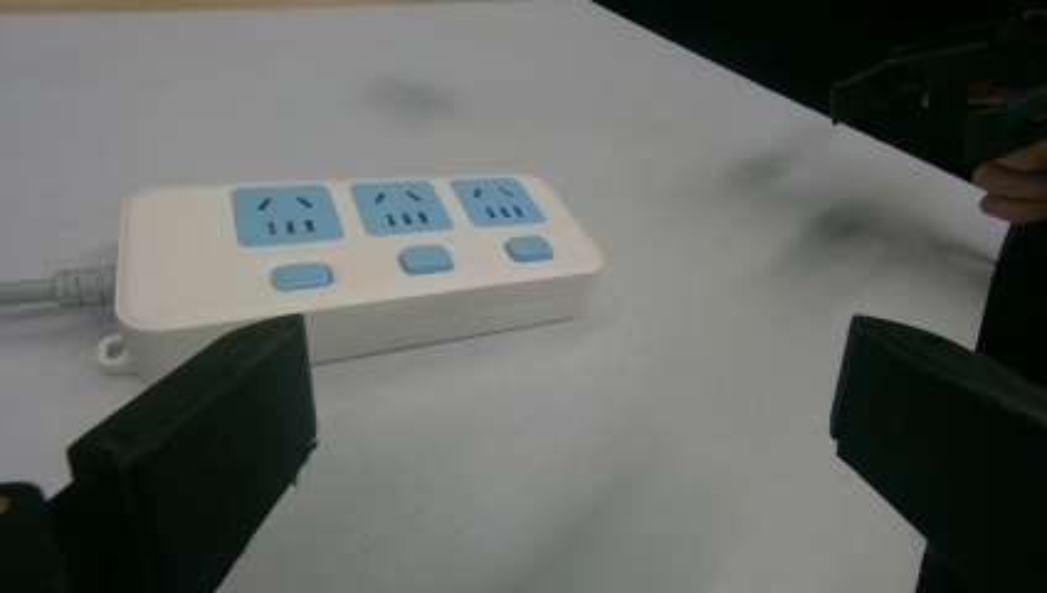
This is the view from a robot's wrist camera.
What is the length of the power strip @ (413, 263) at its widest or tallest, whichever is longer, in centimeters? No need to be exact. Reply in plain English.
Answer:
The overall length of the power strip @ (413, 263) works out to 16 cm.
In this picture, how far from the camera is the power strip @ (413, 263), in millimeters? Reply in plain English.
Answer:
In camera coordinates, the power strip @ (413, 263) has a depth of 186 mm.
